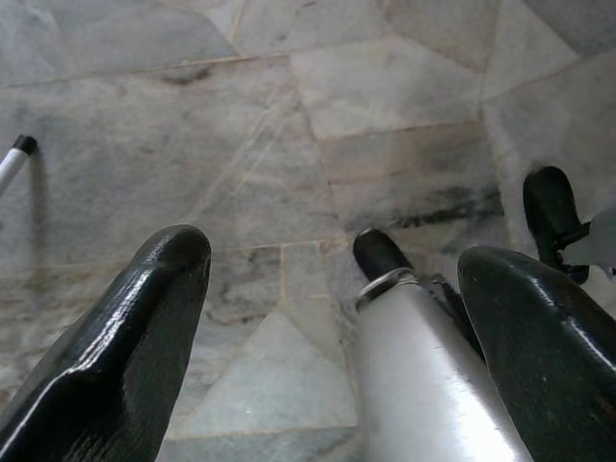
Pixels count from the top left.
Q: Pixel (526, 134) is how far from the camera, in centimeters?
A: ~63.6cm.
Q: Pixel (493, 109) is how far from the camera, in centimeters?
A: ~63.6cm.
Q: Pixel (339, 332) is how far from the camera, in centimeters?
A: ~64.7cm.
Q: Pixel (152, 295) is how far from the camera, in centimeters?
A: ~6.7cm.
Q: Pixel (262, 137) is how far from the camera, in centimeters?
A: ~65.1cm.
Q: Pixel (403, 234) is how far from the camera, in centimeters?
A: ~64.5cm.
